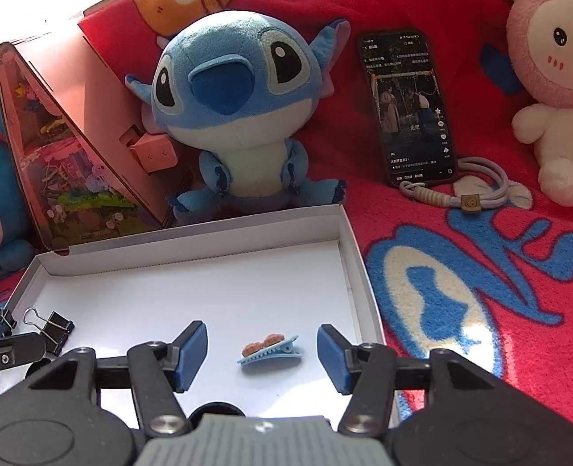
A string stretched from the point at (267, 247) to the point at (120, 206) would measure 15.9 cm.
The camera sees the point at (267, 247) at a depth of 26.7 cm.
The estimated depth of the point at (391, 361) from the camera is 8.4 cm.
The z-distance from the camera to the point at (329, 345) is 10.9 cm.
Looking through the camera, the point at (178, 16) is about 28.0 cm away.
In terms of distance to the camera, between the point at (265, 205) and the point at (228, 83) the larger belongs to the point at (265, 205).
In this image, the depth of the point at (120, 206) is roughly 30.2 cm.
Between the point at (391, 361) and the point at (265, 205), the distance is 21.9 cm.
